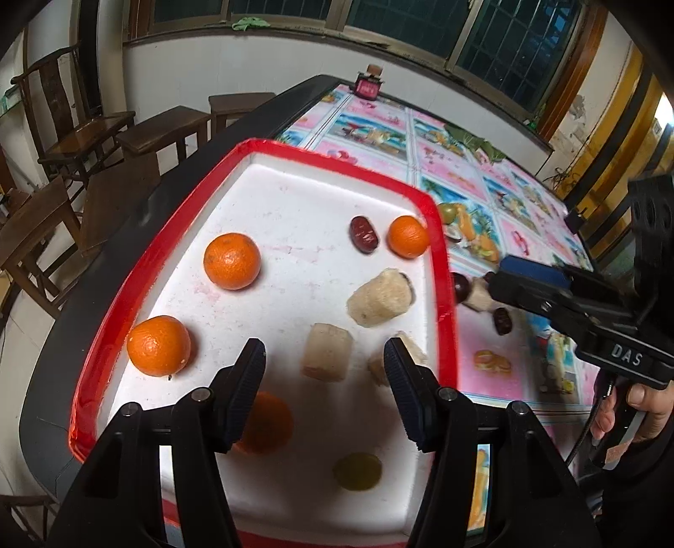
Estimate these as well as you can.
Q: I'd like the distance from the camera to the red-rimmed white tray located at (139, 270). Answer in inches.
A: About 5.1 in
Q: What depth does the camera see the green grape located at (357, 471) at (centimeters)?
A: About 10.5 cm
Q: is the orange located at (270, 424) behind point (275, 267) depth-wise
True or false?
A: False
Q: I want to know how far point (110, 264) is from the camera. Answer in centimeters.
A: About 15.5 cm
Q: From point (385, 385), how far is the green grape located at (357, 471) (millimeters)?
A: About 61 mm
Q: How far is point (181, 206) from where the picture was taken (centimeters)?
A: About 16.1 cm
